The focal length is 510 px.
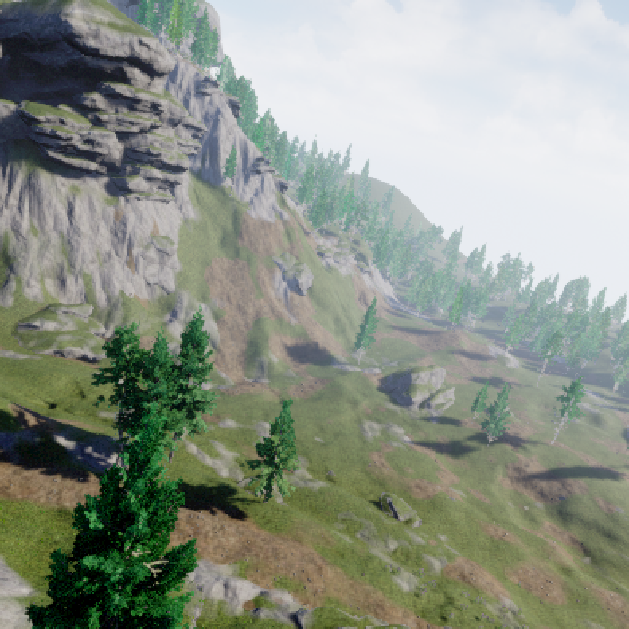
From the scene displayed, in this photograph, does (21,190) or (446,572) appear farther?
(21,190)

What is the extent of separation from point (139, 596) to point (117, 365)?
2623 centimetres

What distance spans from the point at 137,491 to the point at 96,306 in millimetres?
69601

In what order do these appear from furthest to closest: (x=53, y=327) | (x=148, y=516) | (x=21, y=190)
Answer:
(x=21, y=190)
(x=53, y=327)
(x=148, y=516)

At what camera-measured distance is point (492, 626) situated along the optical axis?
38.2 m

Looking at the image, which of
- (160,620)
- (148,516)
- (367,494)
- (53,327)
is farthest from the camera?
(53,327)

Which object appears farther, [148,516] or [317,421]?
[317,421]

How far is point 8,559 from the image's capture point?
29.1 meters

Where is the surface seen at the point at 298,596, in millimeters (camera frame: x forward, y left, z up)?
(34807, 1088, -20079)

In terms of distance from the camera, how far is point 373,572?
39.8 m

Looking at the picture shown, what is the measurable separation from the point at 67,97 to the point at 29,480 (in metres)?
62.1

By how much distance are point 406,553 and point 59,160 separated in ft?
227

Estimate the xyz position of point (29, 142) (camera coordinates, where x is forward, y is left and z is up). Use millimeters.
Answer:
(74195, 39702, 23598)

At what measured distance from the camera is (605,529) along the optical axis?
6515 centimetres

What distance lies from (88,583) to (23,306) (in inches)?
2559

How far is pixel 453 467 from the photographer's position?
234 ft

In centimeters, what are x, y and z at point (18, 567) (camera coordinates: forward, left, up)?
(2889, 1702, -1471)

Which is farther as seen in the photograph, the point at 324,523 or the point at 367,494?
the point at 367,494

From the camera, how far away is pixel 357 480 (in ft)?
199

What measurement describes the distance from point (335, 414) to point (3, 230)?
173 ft

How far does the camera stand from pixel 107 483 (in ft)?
41.3

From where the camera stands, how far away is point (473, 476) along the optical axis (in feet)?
232

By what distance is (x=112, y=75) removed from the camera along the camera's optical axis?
76736 millimetres
